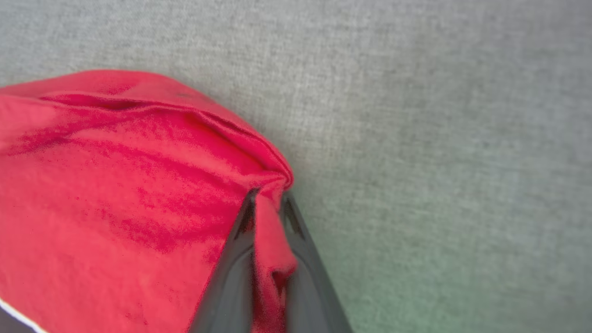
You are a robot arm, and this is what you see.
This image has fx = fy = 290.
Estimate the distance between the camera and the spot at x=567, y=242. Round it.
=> 10 cm
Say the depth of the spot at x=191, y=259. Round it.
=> 10 cm
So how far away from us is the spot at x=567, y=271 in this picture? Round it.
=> 10 cm
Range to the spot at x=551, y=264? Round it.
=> 10 cm
